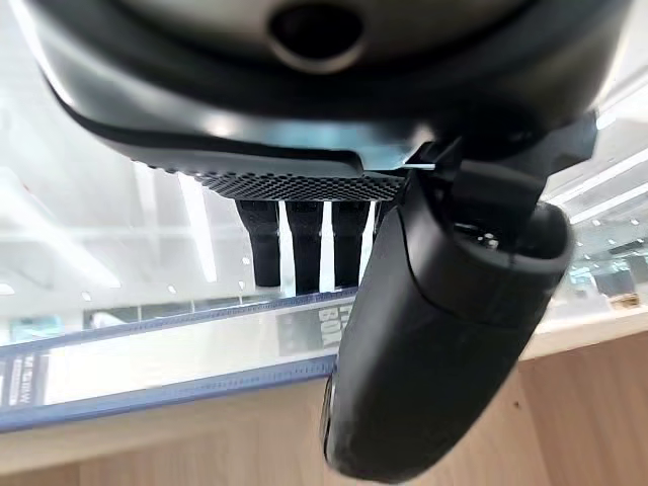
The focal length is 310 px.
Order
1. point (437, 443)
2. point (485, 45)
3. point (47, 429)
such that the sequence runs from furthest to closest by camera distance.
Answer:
1. point (47, 429)
2. point (437, 443)
3. point (485, 45)

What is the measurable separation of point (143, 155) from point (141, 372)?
8.0 cm

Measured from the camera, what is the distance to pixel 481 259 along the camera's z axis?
0.054 metres

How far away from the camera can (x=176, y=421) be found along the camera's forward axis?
0.122m

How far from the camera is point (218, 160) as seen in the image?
0.062 m

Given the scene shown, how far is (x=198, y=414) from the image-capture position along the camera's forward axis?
0.117 m

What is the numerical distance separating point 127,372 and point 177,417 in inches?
1.00

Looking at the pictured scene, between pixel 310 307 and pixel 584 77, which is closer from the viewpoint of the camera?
pixel 584 77

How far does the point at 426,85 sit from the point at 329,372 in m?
0.090

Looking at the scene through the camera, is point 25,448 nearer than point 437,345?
No

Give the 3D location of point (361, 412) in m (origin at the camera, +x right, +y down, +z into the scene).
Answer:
(0.006, 0.040, 0.077)

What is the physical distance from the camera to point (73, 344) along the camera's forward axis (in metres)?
0.114

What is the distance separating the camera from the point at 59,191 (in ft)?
0.870

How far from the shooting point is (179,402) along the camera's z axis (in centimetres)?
10.5

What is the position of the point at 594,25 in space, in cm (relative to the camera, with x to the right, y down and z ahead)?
(3.5, -3.1, 4.1)

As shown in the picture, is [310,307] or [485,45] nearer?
[485,45]

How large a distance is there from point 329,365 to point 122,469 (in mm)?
413

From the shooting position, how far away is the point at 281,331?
113 mm

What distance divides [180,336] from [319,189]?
7.4 centimetres

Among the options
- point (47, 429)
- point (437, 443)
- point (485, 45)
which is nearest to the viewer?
point (485, 45)

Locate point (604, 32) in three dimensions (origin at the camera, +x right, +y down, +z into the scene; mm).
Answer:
(38, -31, 42)

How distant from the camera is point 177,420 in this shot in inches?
4.78

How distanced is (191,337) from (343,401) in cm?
6.3
